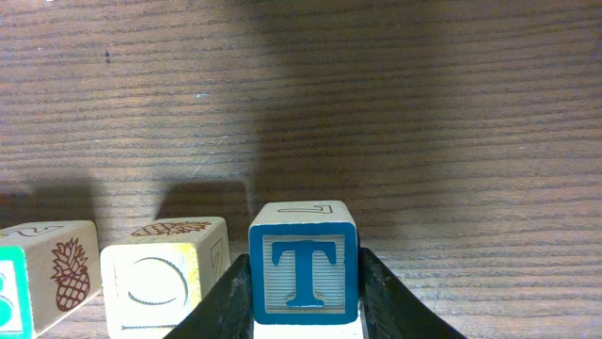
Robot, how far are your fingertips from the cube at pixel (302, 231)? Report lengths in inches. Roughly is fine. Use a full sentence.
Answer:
The Euclidean distance from the gripper fingertips to the cube at pixel (302, 231) is 1 in.
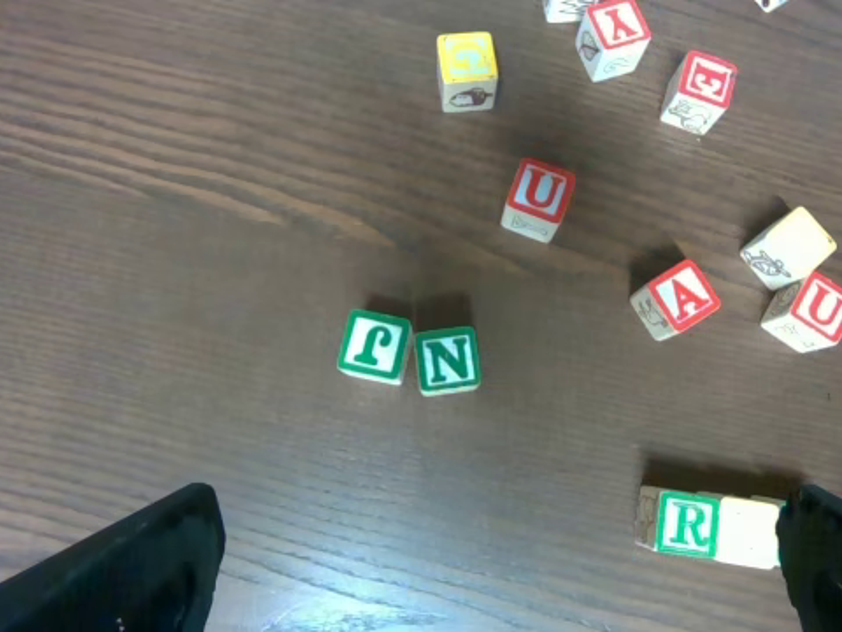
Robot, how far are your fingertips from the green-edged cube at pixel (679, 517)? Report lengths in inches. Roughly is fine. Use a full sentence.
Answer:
The Euclidean distance from the gripper fingertips to the green-edged cube at pixel (679, 517) is 8 in.
